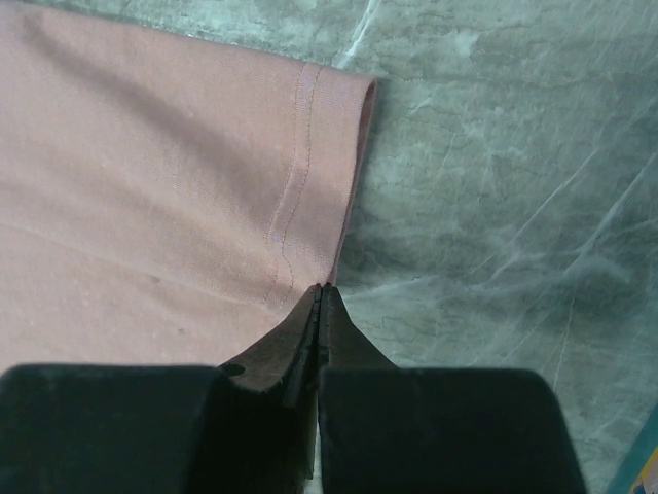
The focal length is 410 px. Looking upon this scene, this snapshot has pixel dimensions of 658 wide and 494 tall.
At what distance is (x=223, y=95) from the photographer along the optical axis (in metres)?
0.165

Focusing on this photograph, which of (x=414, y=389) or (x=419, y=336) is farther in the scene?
(x=419, y=336)

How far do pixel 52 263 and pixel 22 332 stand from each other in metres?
0.059

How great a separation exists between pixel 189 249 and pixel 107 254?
0.161 ft

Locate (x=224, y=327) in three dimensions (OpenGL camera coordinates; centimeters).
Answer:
(-5.7, -4.2, -20.5)

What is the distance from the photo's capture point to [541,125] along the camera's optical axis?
146 mm

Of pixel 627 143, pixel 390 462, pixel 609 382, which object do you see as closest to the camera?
pixel 390 462

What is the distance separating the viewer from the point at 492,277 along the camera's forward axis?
0.168 metres

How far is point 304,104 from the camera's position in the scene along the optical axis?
15.7 centimetres

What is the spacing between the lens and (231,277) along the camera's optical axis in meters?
0.191

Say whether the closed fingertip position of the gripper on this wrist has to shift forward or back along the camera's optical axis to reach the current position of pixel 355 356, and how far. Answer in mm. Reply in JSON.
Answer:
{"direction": "back", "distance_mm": 66}

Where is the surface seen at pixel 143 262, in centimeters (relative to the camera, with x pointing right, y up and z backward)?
(-9.6, -0.9, -20.0)

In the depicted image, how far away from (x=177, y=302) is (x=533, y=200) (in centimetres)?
17.1

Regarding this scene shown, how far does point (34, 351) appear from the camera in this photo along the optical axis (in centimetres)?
24.1

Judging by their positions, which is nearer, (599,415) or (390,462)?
(390,462)

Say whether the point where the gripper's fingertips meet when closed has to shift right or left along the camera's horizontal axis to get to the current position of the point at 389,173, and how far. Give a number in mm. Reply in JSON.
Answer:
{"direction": "right", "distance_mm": 26}

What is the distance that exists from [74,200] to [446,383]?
217mm

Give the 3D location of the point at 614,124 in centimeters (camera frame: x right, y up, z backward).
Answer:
(9.7, 4.2, -14.1)

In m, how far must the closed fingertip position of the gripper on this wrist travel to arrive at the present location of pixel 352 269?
0.034

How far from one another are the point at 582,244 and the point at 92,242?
0.225m

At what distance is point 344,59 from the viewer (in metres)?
0.153

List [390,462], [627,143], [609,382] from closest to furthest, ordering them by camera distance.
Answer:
[390,462]
[627,143]
[609,382]

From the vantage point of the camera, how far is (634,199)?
0.147 metres

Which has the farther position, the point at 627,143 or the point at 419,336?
the point at 419,336

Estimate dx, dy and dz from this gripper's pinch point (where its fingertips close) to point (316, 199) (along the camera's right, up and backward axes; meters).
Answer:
(-0.004, 0.038, -0.022)

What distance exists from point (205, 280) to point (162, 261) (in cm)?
2.4

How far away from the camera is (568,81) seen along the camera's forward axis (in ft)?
0.458
